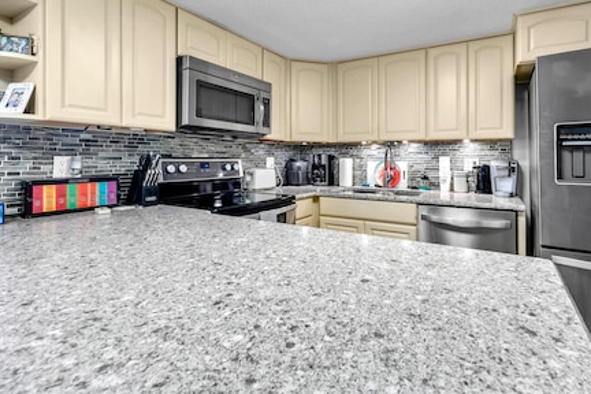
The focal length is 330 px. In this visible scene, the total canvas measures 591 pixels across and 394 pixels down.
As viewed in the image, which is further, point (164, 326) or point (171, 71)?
point (171, 71)

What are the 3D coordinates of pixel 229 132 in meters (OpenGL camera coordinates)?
(-0.49, 0.51, -2.57)

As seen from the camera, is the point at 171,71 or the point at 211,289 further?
the point at 171,71

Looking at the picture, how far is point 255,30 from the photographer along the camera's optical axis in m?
2.47

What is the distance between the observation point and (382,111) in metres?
2.97

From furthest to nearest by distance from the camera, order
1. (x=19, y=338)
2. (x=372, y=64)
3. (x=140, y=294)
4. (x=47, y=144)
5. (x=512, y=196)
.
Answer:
(x=372, y=64), (x=512, y=196), (x=47, y=144), (x=140, y=294), (x=19, y=338)

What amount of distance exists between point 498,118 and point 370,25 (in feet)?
4.02

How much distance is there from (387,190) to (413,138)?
0.54 meters

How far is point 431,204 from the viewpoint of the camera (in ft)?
7.72

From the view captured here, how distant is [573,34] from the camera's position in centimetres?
186

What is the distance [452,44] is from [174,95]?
7.20 ft

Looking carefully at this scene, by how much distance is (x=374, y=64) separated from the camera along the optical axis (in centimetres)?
299

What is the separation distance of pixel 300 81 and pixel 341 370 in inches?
121

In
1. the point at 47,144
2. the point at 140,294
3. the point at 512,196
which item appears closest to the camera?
the point at 140,294

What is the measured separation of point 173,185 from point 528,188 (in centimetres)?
253

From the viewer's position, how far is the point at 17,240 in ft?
4.00

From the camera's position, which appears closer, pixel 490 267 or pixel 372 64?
pixel 490 267

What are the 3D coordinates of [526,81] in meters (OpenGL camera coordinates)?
(1.82, 0.91, -2.39)

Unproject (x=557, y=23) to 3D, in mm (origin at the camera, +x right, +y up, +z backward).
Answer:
(1679, 1108, -1898)

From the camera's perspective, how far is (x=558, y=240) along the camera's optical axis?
1.70 meters

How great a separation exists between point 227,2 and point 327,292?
6.64 ft

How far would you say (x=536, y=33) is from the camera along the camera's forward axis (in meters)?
1.96

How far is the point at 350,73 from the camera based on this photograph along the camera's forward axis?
10.3ft
